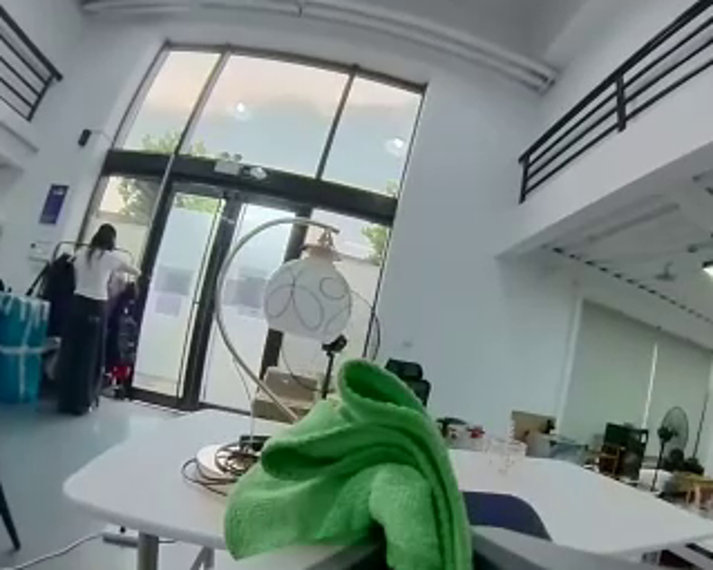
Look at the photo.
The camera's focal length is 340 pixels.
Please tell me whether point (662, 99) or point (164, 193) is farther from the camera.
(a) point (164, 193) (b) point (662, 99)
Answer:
a
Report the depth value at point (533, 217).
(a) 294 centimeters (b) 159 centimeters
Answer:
a
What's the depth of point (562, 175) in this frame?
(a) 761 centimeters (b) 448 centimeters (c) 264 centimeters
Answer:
c
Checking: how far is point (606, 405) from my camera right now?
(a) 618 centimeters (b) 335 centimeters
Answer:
b
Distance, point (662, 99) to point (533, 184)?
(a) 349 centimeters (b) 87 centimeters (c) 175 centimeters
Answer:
c
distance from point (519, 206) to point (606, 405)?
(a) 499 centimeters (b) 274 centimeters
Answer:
b
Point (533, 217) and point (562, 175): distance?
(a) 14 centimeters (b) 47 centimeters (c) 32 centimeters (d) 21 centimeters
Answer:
b
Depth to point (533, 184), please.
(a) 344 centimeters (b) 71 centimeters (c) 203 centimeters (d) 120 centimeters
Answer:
a
